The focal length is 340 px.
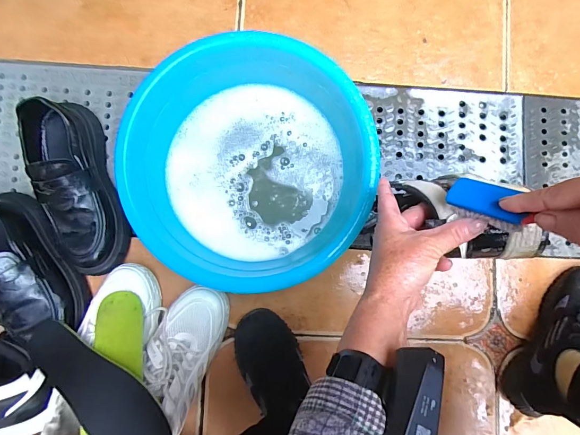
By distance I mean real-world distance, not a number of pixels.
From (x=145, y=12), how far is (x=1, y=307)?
1.821 feet

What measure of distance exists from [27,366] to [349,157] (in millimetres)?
601

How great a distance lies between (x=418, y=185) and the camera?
1.249 feet

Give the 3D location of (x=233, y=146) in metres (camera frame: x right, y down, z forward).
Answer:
(-0.092, -0.117, 0.570)

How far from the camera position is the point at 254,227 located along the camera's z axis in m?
0.562

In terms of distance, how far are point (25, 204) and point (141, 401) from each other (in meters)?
0.376

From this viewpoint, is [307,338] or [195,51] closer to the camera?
[195,51]

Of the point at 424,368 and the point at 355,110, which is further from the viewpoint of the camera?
the point at 355,110

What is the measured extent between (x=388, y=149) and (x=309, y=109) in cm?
16.2

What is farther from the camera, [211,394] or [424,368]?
[211,394]

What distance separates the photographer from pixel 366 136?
1.532 feet

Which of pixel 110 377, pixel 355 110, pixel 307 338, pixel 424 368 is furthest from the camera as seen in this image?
pixel 307 338

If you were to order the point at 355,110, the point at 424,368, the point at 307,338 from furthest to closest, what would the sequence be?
the point at 307,338
the point at 355,110
the point at 424,368

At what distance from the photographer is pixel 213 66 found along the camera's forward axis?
1.681ft

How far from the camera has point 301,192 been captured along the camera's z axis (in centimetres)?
56.1

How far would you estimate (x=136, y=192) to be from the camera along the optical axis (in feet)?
1.616

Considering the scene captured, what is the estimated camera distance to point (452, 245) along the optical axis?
1.047 ft

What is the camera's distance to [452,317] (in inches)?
22.94

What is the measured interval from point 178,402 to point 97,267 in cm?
25.5

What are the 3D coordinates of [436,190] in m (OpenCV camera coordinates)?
(0.159, -0.029, 0.363)

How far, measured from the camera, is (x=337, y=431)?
0.247 m

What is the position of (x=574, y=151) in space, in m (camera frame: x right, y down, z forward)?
(0.513, -0.119, 0.595)

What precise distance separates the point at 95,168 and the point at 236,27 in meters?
0.348
